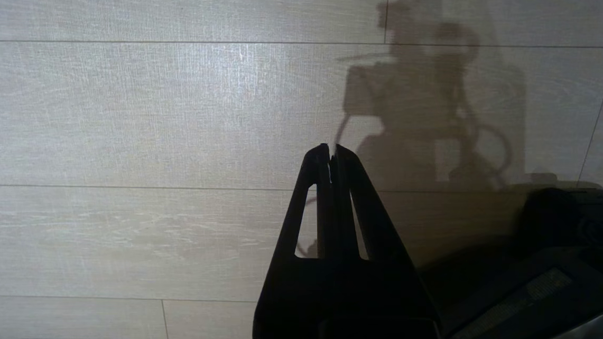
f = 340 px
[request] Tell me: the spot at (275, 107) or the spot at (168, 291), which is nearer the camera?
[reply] In this photo, of the spot at (275, 107) and the spot at (168, 291), the one closer to the camera is the spot at (275, 107).
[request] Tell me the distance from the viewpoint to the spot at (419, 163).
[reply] In camera coordinates, the spot at (419, 163) has a depth of 473 mm.
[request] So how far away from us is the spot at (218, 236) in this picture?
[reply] Judging by eye, the spot at (218, 236) is 516 mm from the camera.
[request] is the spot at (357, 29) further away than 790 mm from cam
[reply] No
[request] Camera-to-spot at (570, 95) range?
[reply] Looking through the camera, the spot at (570, 95) is about 438 mm away.
